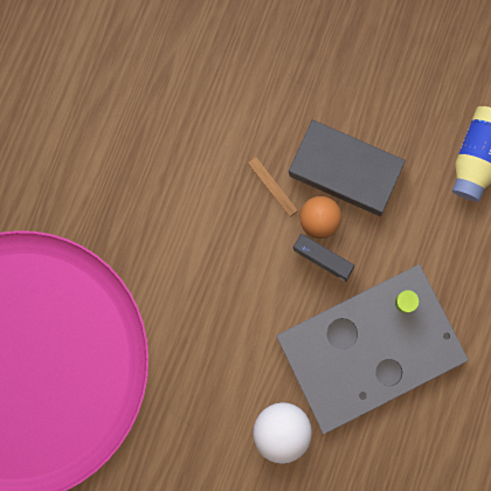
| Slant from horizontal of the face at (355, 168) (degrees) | 0 |
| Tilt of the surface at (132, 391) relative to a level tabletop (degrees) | 25 |
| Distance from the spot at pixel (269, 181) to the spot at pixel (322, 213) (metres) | 0.075 |
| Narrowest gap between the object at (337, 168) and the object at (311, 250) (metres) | 0.053 |
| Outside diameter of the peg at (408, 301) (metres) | 0.021 |
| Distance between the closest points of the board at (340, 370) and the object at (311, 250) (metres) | 0.017 |
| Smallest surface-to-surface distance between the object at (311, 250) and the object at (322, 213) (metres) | 0.005 |
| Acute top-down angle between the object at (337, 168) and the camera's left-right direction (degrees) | 25 |
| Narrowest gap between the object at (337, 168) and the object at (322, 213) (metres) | 0.007 |
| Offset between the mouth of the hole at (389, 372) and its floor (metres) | 0.014 |
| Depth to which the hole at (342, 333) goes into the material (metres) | 0.017 |
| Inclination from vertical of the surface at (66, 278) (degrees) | 90 |
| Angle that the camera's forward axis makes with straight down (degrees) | 7 |
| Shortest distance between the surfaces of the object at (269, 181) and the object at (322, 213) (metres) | 0.008 |
